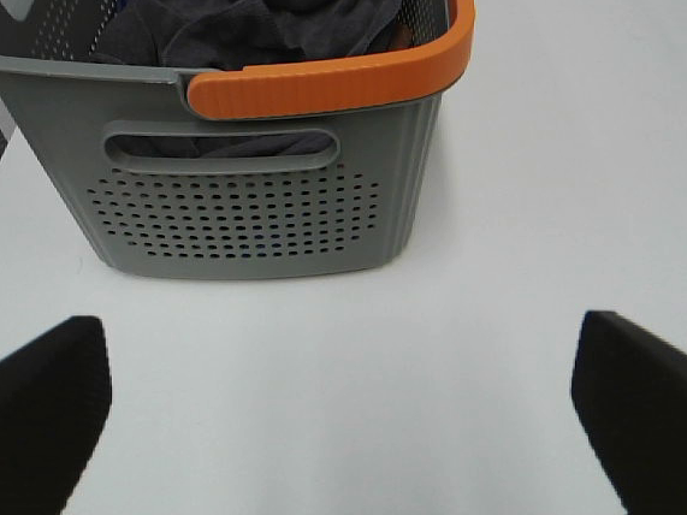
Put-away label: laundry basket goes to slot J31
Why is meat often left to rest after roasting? Resting helps the meat keep its juices when it is cut.
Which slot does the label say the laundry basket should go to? Slot J31
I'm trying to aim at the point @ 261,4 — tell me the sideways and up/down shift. left: 55 mm; up: 51 mm
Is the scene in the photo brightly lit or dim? Brightly lit
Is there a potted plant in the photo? No, there is no potted plant in view.
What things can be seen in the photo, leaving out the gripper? A basket, dark fabric and a white surface
